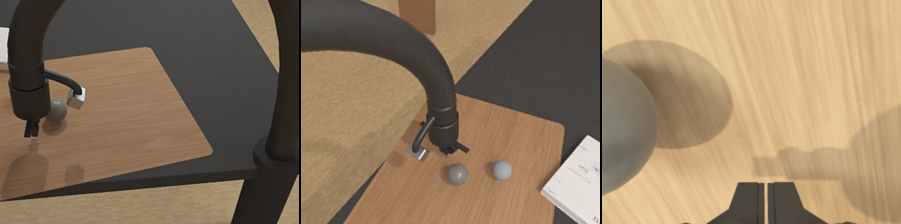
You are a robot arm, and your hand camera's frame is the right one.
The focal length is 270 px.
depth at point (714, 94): 10.4 centimetres
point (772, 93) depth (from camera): 10.2 centimetres
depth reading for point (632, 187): 12.9 centimetres
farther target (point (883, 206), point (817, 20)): point (883, 206)
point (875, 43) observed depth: 9.1 centimetres
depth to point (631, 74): 8.6 centimetres
